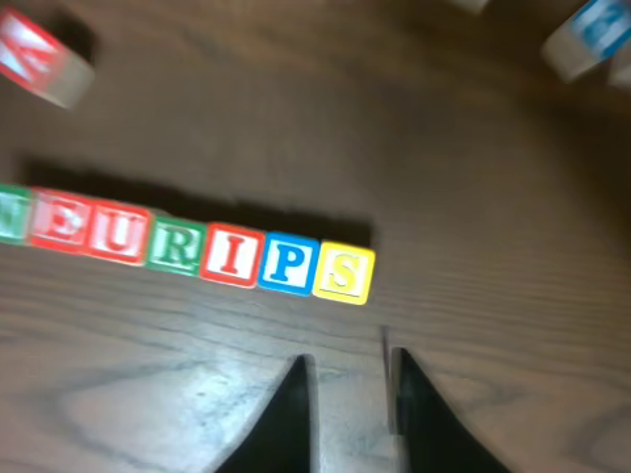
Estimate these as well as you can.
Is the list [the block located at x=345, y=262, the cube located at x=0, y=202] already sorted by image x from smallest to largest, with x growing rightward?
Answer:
no
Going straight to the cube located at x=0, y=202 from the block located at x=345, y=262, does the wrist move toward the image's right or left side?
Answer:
left
